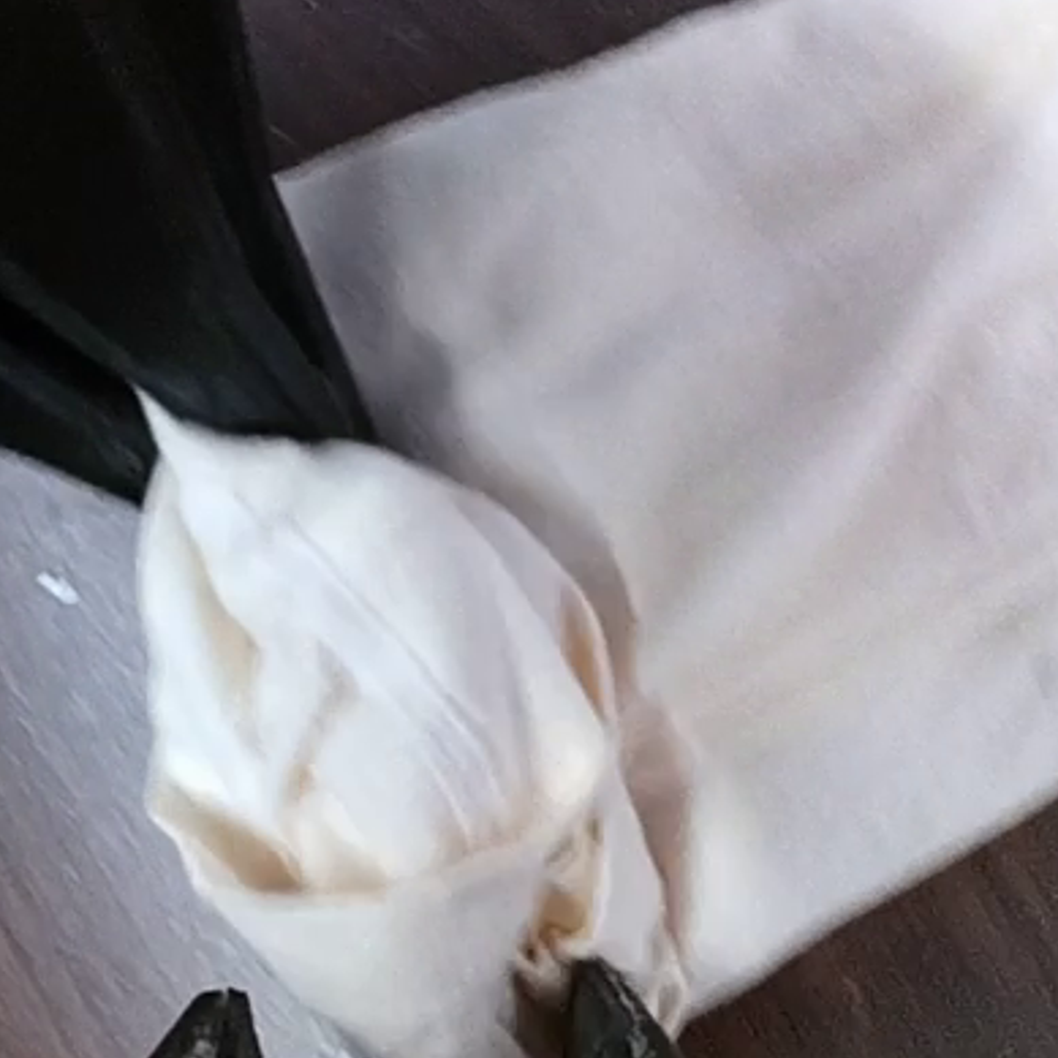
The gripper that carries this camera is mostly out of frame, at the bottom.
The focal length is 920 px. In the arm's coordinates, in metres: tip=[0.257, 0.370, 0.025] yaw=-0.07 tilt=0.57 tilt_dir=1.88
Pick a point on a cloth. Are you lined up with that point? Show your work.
Cloth: pixel (830, 308)
Going straight down, the gripper lands at: (414, 1034)
Error right in the image ≈ 0.050 m
Error up in the image ≈ 0.083 m
Image right, in the arm's axes = (cos(yaw), sin(yaw)) = (cos(-0.07), sin(-0.07)) = (0.998, -0.070)
Image up, in the arm's axes = (-sin(yaw), cos(yaw)) = (0.070, 0.998)
Move = error right × image right + error up × image up = 0.050 × (0.998, -0.070) + 0.083 × (0.070, 0.998) = (0.056, 0.079) m
Goal = tip + move = (0.257, 0.370) + (0.056, 0.079) = (0.313, 0.449) m
Length of the move = √(0.056² + 0.079²) = 0.097 m
Lined up (within 0.02 m)? 0.097 ≥ 0.02, so no
